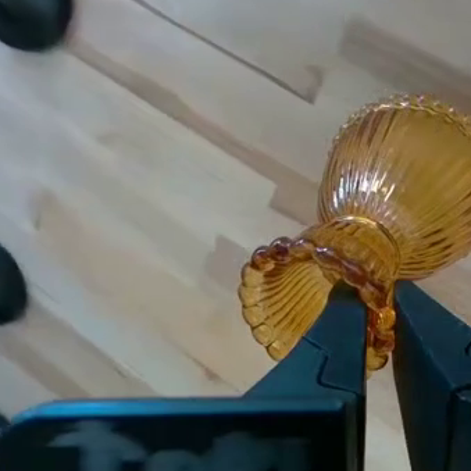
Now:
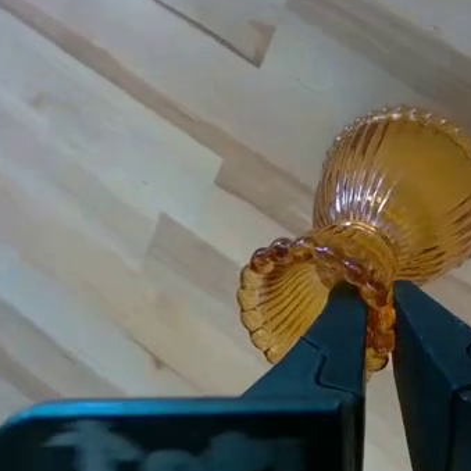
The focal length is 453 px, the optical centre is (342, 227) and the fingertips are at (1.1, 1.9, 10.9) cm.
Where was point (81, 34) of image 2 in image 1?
[152, 80]
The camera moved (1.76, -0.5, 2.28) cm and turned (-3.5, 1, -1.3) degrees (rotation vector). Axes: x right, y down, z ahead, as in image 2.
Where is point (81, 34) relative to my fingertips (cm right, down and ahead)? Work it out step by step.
Same point in image 1: (152, 80)
Lens distortion: small
With the camera's turn undone = (152, 80) rotated by (3.5, -1, 1.3) degrees = (142, 43)
Disparity in x = 142 - 81 = 61 px
Pixels from centre = 142 - 342 = -200 px
Depth = (focal length × move right - pixels from centre × move ahead) / disparity = (453 × 1.76 - (-200) × 2.28) / 61 = (797.28 - (-456)) / 61 = 1253.28 / 61 = 20.5 cm
Right of the camera ≈ -12.0 cm
Down from the camera ≈ -8.9 cm
From the fingertips = (right, down, depth) - fingertips = (-12.0, -8.9, 20.5) - (1.1, 1.9, 10.9) = (-13.1, -10.8, 9.6) cm
Is that point where the fingertips would close? no
